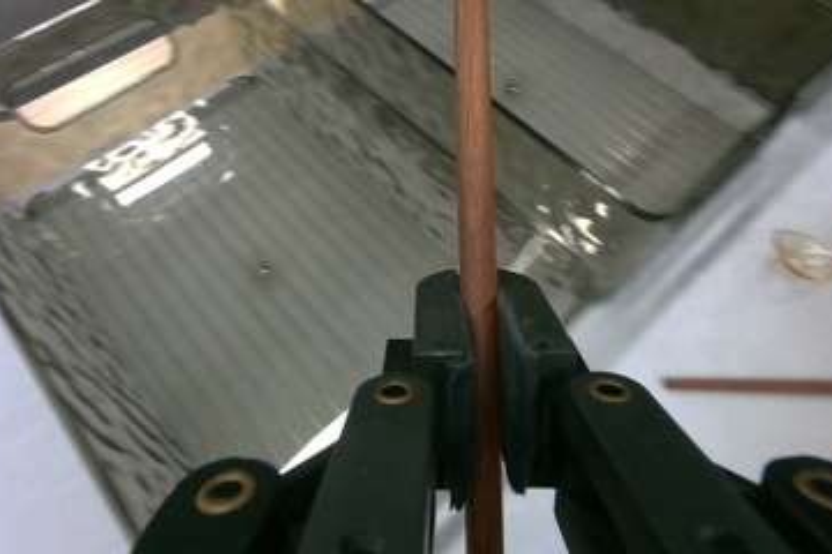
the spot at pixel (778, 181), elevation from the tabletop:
0.0 inches
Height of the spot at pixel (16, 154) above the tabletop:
0.7 inches
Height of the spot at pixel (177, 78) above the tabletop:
0.6 inches
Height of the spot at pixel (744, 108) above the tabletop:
0.6 inches
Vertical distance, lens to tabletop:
8.7 inches
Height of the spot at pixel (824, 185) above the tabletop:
0.0 inches
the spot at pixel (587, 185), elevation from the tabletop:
2.8 inches
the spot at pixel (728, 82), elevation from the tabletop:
1.0 inches
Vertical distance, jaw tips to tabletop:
4.6 inches
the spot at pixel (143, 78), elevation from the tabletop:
0.9 inches
